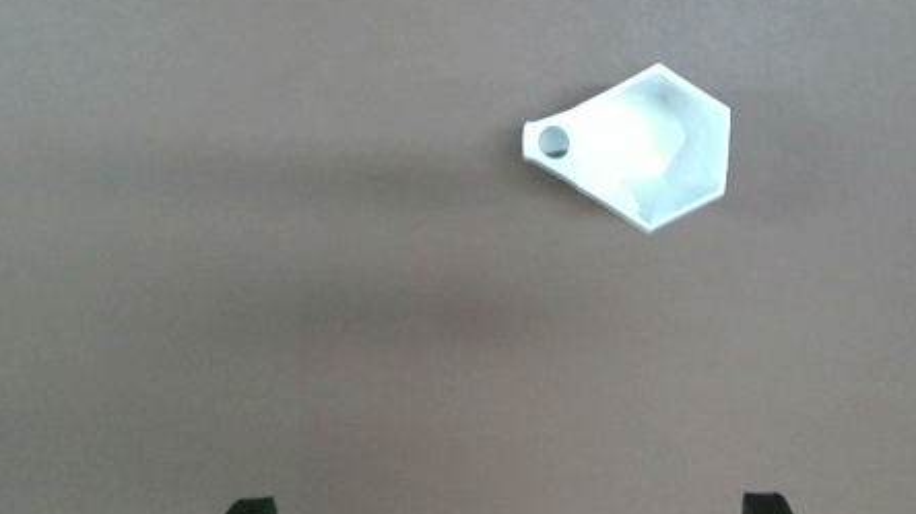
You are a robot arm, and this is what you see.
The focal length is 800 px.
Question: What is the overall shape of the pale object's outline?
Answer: It is an angular, roughly hexagonal shape that tapers to a narrow end with a round hole.

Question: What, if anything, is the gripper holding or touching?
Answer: The gripper doesn't appear to be holding or touching anything.

Question: what sideways move puts the gripper in line with the spot @ (640, 143)? (Unit: mm)
Answer: Something like 61 mm to the right.

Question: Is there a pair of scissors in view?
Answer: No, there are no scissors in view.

